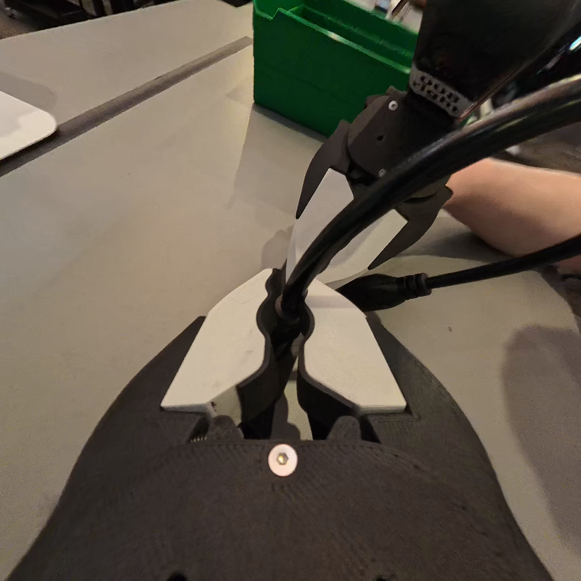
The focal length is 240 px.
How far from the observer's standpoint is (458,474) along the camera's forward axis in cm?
5.1

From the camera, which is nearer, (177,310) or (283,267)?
(177,310)

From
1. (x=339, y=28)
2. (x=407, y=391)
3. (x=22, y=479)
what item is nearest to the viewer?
(x=407, y=391)

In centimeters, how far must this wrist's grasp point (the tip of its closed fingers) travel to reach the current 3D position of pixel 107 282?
14.1

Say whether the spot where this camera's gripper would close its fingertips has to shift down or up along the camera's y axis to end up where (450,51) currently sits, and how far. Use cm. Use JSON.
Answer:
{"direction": "up", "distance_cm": 8.8}

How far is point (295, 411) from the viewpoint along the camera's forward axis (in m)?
0.169

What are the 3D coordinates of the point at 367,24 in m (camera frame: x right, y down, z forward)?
(0.124, -0.432, 0.395)

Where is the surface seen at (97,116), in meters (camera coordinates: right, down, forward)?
(-0.210, -0.190, 0.266)

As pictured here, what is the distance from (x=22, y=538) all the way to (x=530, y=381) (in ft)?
1.214

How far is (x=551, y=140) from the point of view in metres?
2.891

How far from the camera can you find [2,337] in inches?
5.89

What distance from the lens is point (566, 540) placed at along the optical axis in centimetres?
16.8

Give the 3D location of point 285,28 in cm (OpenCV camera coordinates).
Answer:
(-0.6, -29.8, 27.7)

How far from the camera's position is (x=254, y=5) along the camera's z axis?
0.272 metres

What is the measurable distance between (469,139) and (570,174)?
1.106 ft

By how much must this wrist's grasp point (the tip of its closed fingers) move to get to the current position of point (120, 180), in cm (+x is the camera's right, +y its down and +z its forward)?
(-16.0, -9.5, 8.6)

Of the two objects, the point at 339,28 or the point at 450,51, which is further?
the point at 339,28

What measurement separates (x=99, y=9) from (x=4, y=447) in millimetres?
2078

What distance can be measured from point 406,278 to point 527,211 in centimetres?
19.8

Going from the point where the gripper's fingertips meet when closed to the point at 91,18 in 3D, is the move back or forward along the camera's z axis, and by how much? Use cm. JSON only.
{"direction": "forward", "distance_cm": 154.6}

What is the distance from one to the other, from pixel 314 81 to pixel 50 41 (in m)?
0.343

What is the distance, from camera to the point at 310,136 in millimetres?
352

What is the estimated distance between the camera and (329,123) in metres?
0.345

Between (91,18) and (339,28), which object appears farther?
(91,18)

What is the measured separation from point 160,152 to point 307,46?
0.688 feet

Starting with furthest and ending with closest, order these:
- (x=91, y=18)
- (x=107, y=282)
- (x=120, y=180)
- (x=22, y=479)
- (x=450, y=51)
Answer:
1. (x=91, y=18)
2. (x=120, y=180)
3. (x=107, y=282)
4. (x=22, y=479)
5. (x=450, y=51)

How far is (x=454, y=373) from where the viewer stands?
0.699ft
